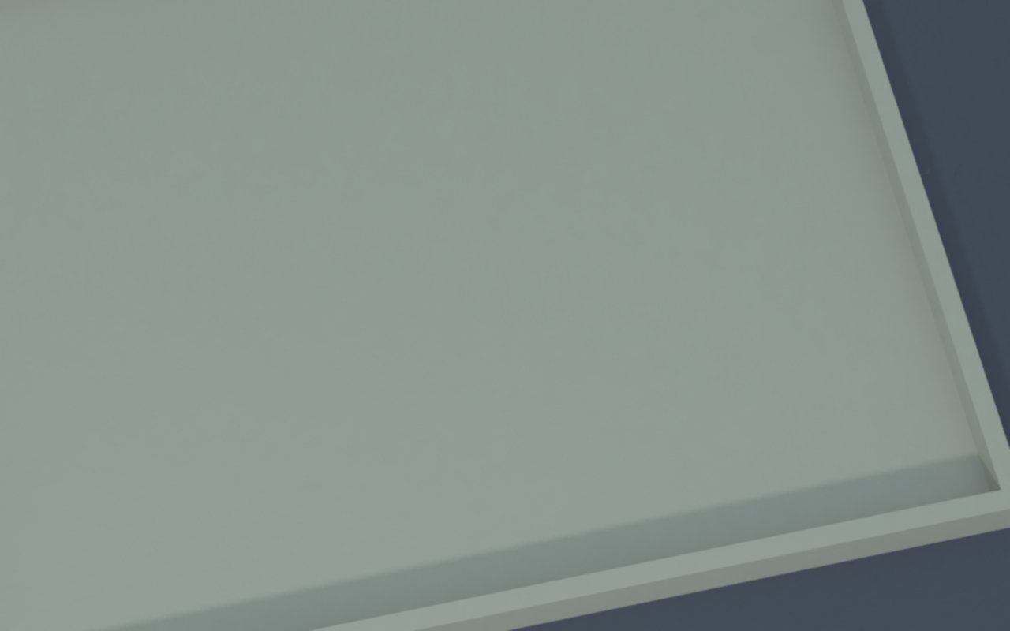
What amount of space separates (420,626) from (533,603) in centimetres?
2.5

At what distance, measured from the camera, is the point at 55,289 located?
0.798 m

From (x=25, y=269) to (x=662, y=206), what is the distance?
0.488 feet

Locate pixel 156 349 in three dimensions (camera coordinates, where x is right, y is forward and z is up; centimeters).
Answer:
(-7.9, 79.3, -0.8)

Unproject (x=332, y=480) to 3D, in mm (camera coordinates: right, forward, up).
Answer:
(-39, 780, -37)

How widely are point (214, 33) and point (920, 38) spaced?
0.171 meters

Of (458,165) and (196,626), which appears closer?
(196,626)

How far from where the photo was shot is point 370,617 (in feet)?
2.512

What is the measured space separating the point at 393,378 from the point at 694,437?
0.229 feet

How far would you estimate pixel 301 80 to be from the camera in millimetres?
826

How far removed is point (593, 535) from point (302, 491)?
66 mm

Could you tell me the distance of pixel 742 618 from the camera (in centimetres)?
77.3

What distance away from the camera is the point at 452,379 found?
79.3 cm

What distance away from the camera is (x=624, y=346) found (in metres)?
0.798

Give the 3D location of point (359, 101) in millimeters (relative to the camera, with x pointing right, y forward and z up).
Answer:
(-35, 824, 51)

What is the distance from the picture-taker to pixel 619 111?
2.710 ft

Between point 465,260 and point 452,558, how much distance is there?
7.5 centimetres

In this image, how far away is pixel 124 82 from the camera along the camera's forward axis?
0.824 m

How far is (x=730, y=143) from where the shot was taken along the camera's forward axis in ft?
2.702
